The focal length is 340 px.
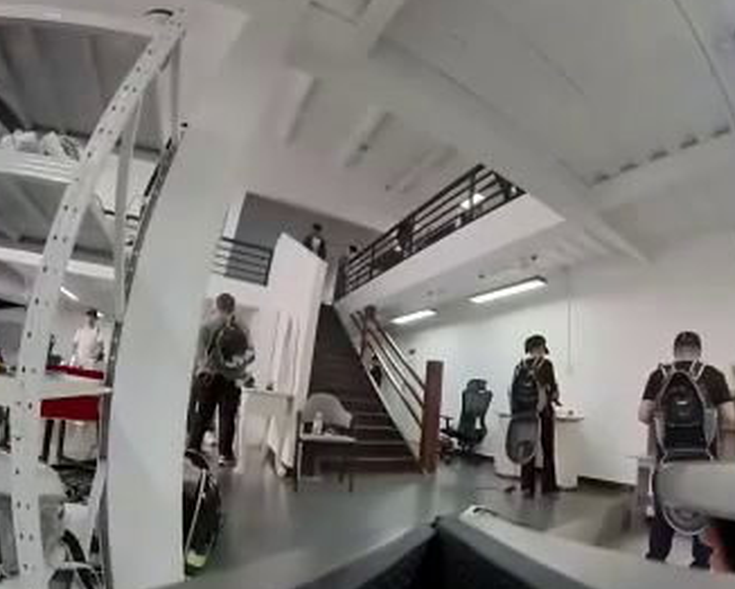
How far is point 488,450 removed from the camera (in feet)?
12.16

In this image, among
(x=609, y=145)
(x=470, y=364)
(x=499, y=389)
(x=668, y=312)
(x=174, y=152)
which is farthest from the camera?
(x=470, y=364)

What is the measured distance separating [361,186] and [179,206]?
6637 mm

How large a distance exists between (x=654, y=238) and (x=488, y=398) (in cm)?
255.4

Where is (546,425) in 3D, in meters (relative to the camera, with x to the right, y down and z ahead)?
(1.497, 1.074, 2.440)

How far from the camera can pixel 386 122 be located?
558.5 centimetres

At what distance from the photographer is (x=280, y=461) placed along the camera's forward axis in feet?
8.79

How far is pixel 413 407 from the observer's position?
3764 millimetres

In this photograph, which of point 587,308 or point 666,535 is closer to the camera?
point 666,535

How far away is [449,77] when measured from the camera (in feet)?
5.63

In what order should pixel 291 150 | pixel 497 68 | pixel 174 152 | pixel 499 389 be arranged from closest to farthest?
pixel 174 152 < pixel 497 68 < pixel 499 389 < pixel 291 150

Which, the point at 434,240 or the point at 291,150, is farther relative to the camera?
the point at 291,150

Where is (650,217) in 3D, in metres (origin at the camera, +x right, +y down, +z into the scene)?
(2.326, -0.752, 2.295)

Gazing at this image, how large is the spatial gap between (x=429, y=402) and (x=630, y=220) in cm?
258.2

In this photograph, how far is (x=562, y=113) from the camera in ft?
5.65

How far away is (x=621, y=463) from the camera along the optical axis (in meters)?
2.31

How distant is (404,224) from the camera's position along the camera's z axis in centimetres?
512.1

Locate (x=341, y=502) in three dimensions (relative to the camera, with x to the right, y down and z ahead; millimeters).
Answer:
(-210, 1366, 2000)

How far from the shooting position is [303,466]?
2588 millimetres

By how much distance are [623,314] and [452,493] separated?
2364 millimetres

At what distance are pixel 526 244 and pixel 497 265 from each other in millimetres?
581

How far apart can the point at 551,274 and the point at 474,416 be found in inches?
77.14

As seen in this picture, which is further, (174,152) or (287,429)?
(287,429)
